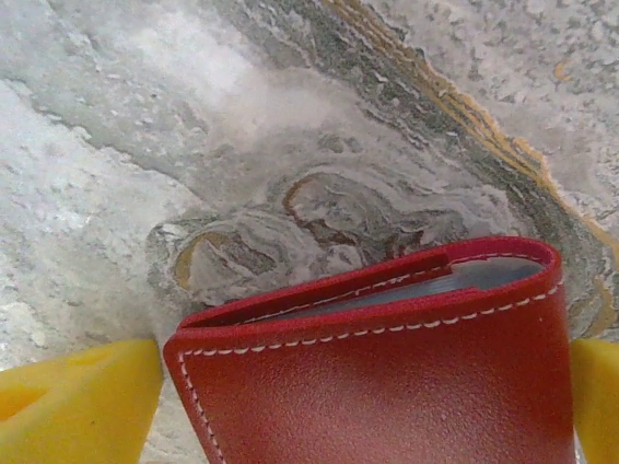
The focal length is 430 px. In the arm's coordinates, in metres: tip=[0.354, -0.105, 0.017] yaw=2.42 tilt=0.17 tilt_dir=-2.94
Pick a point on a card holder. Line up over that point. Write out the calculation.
Card holder: pixel (427, 357)
Going straight down, the gripper lands at: (361, 363)
Error right in the picture ≈ 0.009 m
Error up in the picture ≈ 0.014 m
Picture right, in the arm's axes = (cos(yaw), sin(yaw)) = (cos(2.42), sin(2.42)) = (-0.751, 0.661)
Picture up, in the arm's axes = (-sin(yaw), cos(yaw)) = (-0.661, -0.751)
Move = error right × picture right + error up × picture up = 0.009 × (-0.751, 0.661) + 0.014 × (-0.661, -0.751) = (-0.016, -0.005) m
Target = tip + move = (0.354, -0.105) + (-0.016, -0.005) = (0.338, -0.110) m
Length of the move = √((-0.016)² + (-0.005)²) = 0.017 m
Lined up already (within 0.02 m)? 0.017 < 0.02, so yes
